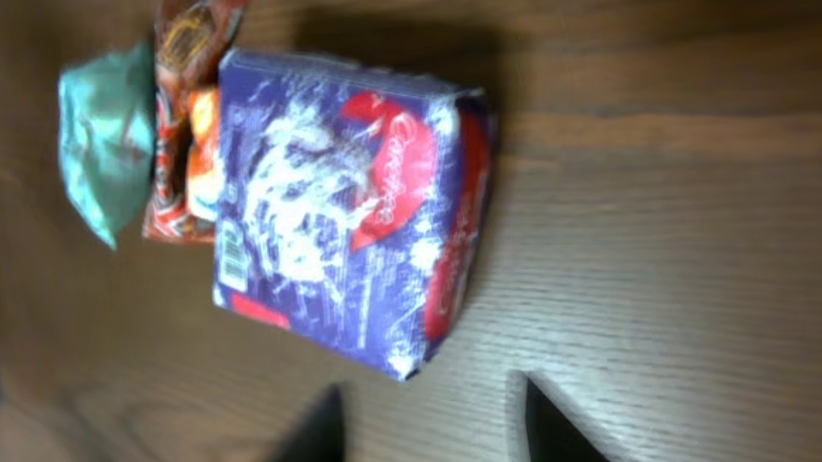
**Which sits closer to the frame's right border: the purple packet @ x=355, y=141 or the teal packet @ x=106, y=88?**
the purple packet

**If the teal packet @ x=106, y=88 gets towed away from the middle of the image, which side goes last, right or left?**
right

